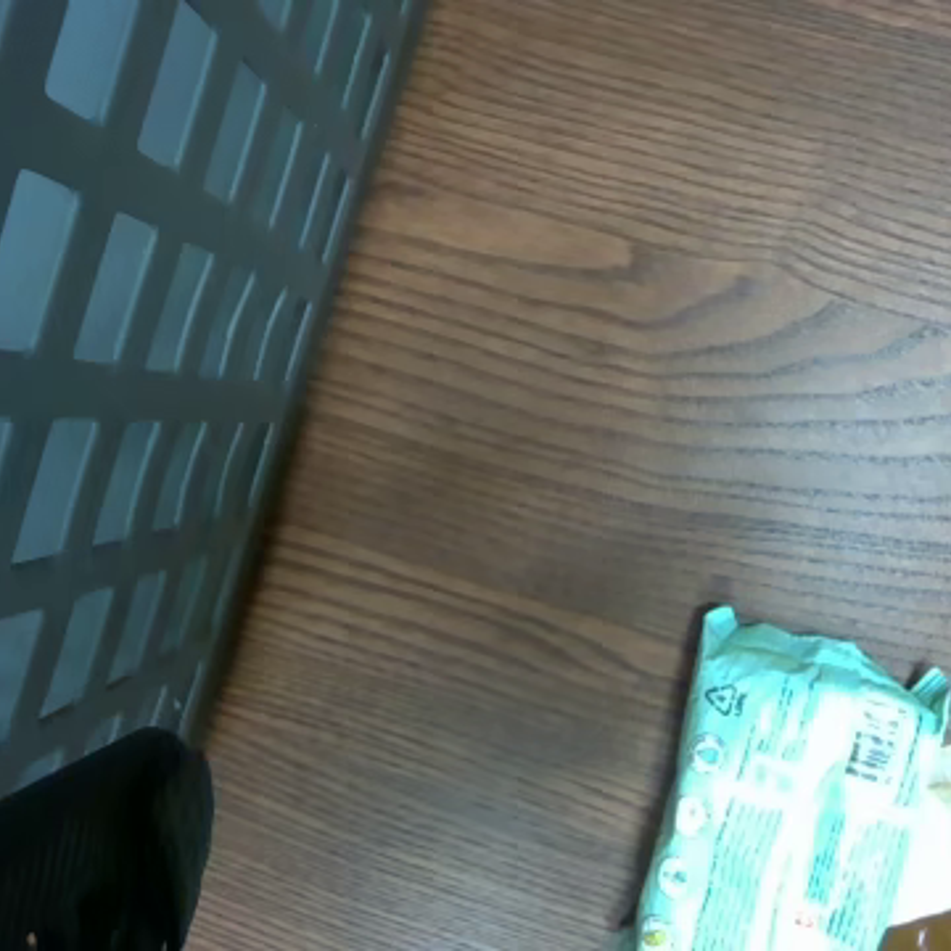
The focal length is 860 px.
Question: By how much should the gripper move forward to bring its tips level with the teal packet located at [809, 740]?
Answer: 4.9 inches

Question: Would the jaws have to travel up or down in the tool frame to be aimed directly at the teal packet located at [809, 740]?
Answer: down

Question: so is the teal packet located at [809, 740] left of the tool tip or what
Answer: nope

